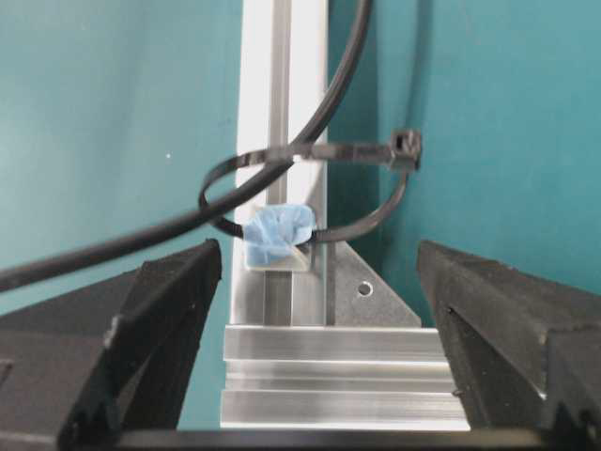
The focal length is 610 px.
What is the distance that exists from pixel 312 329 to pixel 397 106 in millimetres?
106

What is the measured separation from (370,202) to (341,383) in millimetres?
76

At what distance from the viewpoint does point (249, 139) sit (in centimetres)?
21.0

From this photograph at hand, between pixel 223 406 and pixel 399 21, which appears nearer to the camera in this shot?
pixel 223 406

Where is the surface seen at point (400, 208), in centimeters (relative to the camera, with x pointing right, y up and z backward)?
(4.0, 1.0, -23.3)

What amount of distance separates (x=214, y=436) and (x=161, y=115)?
0.20m

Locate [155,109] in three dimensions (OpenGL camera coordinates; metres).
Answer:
(-0.057, 0.050, -0.246)

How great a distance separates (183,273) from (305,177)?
0.09 meters

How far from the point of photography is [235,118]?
0.802ft

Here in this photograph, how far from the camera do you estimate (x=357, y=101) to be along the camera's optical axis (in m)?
0.25

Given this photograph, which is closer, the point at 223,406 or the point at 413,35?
the point at 223,406

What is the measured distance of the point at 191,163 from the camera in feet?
0.78

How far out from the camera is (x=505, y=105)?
0.25m

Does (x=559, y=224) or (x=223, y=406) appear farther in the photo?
(x=559, y=224)

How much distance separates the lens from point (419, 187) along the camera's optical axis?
236mm

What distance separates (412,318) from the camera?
19.3 cm

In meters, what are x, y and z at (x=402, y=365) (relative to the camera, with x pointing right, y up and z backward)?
(0.032, -0.040, -0.187)

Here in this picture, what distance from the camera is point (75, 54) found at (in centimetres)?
25.3

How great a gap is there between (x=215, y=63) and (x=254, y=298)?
111 millimetres

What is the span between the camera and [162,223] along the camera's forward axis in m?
0.23
